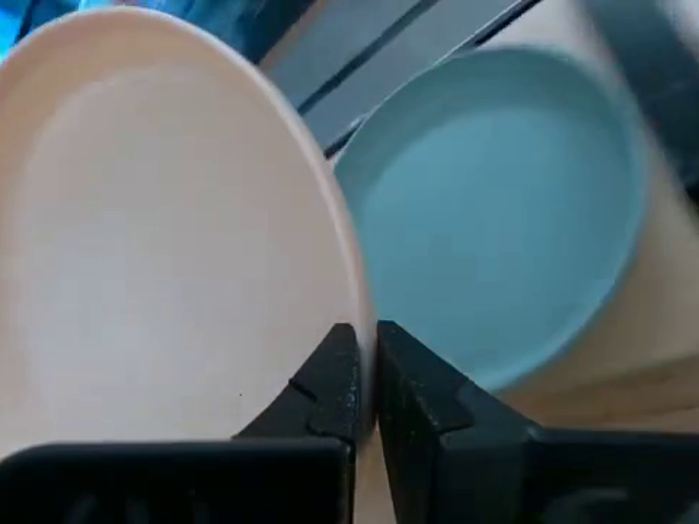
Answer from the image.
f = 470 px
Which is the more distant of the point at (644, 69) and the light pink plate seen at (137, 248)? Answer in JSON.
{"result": "point at (644, 69)"}

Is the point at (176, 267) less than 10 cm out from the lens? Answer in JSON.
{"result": false}

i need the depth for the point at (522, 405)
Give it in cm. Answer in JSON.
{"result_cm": 25.9}

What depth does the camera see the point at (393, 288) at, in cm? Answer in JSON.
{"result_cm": 28.0}

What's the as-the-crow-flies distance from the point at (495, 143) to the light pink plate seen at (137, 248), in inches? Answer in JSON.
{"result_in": 7.7}

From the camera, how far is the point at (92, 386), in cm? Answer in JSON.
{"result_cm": 16.2}

